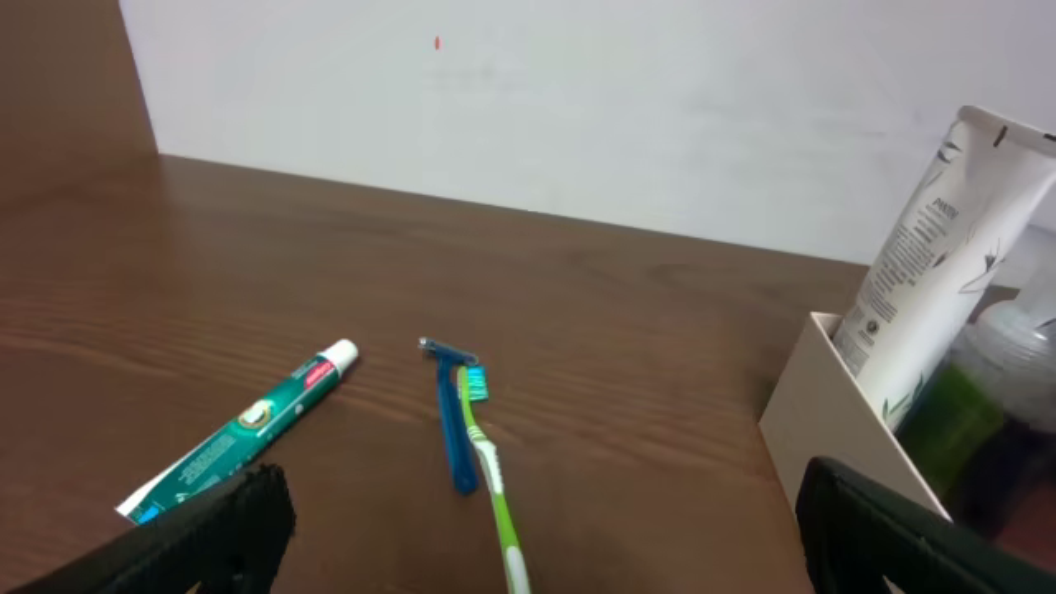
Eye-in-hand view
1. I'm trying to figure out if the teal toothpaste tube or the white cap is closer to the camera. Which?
teal toothpaste tube
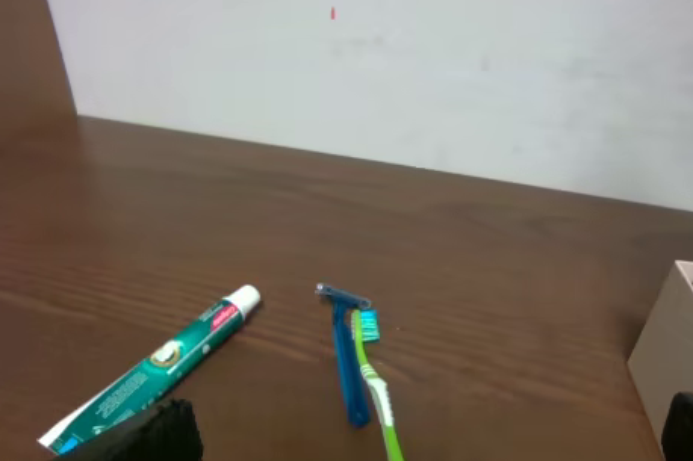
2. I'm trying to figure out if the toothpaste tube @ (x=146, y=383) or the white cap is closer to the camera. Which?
toothpaste tube
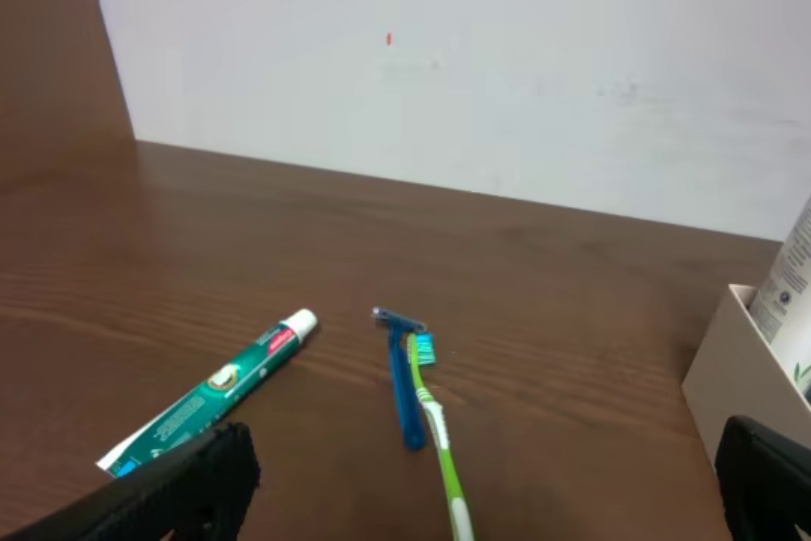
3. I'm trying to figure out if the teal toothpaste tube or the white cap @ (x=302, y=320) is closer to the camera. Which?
teal toothpaste tube
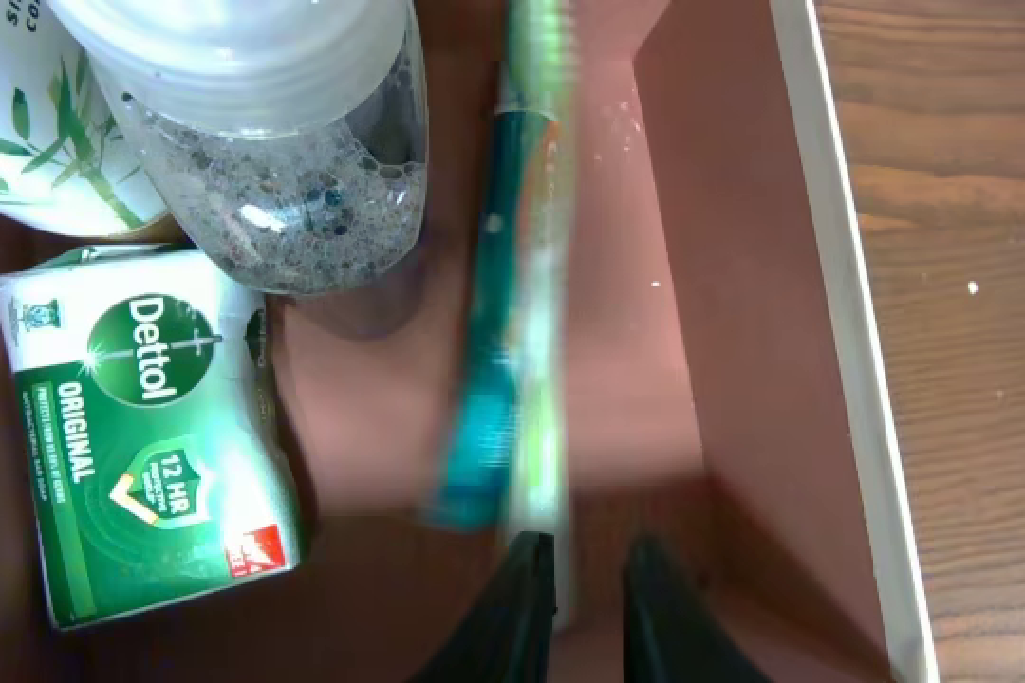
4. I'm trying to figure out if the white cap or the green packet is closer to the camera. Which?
white cap
